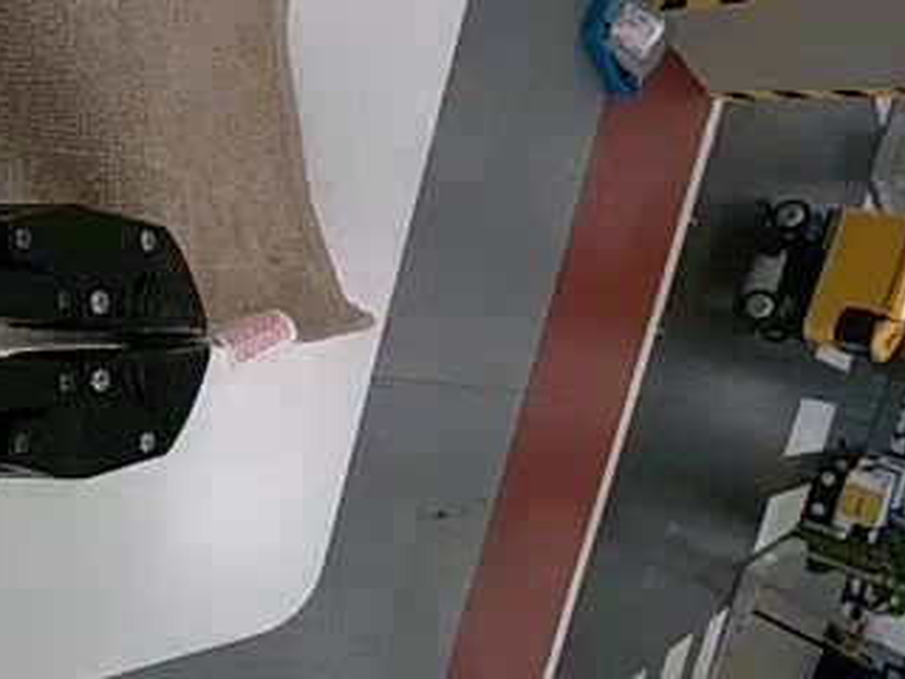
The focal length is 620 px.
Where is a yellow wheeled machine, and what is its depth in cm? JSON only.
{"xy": [830, 289], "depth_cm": 325.1}
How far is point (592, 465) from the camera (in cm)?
260.3
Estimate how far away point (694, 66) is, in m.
2.30
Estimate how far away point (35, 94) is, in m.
0.22
